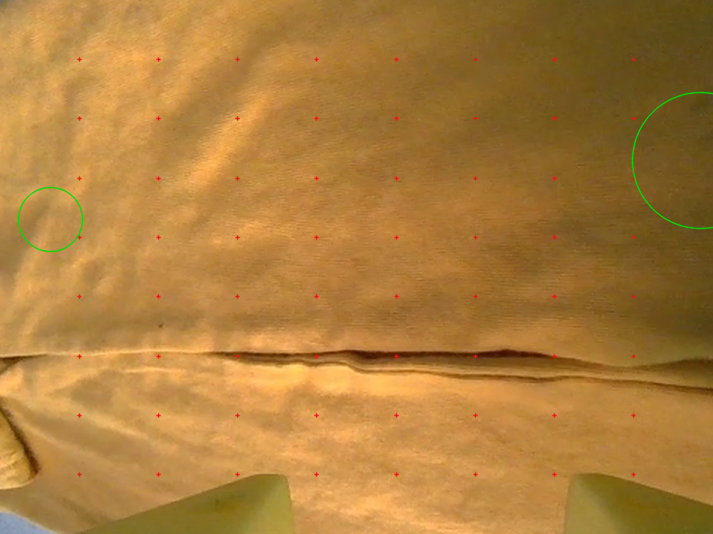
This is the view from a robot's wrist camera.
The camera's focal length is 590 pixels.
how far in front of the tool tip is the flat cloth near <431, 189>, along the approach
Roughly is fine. 2 in
